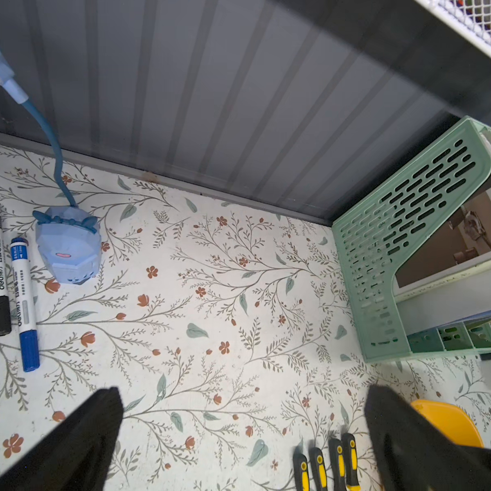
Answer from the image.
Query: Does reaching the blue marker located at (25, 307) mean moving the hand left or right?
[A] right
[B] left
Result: B
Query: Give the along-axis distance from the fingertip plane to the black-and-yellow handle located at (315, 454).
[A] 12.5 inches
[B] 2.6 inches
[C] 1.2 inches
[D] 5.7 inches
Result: D
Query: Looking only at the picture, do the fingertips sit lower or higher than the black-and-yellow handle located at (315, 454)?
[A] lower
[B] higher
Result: B
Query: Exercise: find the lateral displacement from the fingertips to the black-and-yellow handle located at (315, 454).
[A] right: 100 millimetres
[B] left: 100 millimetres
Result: A
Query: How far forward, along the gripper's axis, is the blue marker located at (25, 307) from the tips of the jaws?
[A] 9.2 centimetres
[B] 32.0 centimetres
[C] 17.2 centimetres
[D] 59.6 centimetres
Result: C
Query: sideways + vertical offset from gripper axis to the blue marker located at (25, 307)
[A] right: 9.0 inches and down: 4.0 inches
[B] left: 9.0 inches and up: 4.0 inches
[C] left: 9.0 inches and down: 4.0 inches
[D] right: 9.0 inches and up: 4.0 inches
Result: C
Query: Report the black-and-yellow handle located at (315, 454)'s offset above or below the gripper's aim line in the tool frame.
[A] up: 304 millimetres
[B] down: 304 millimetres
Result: B
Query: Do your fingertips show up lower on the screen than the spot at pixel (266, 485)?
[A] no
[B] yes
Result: A
